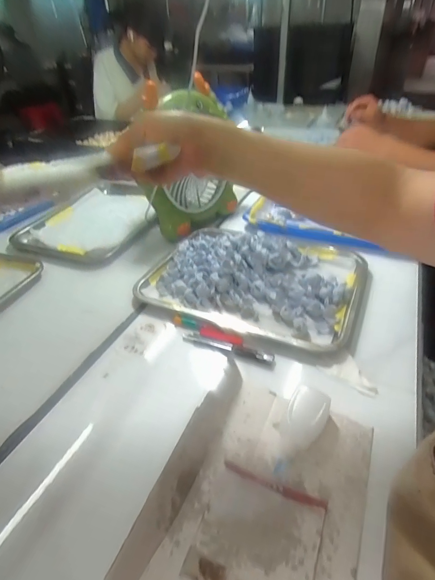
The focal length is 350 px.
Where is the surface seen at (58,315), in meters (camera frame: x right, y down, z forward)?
(-0.270, 0.043, 0.588)

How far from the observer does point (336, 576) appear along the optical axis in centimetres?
28.0

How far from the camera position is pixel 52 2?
156.4 centimetres

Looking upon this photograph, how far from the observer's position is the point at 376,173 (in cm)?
34.0

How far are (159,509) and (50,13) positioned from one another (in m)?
2.093

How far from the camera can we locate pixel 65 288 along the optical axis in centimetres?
63.1

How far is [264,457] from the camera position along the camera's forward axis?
36.0 cm

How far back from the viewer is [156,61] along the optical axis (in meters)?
1.587

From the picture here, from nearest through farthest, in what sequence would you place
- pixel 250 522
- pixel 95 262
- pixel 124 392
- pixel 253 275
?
pixel 250 522 → pixel 124 392 → pixel 253 275 → pixel 95 262

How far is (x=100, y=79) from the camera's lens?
1759 millimetres

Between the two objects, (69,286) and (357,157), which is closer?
(357,157)

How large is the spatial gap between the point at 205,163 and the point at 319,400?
28.3 centimetres

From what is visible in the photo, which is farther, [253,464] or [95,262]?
[95,262]

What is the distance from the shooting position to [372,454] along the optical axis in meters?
0.361

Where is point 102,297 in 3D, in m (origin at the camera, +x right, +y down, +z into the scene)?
(-0.205, 0.013, 0.617)

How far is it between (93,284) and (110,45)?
1.474 metres

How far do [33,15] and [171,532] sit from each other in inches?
89.80

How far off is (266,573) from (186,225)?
58.4cm

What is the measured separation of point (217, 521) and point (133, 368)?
220 mm

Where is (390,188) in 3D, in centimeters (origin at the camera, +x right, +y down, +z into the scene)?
(17.0, -10.0, 34.0)

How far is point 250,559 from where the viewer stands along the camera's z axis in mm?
290

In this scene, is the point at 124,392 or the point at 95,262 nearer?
the point at 124,392

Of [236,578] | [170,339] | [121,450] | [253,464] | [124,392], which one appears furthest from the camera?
[170,339]
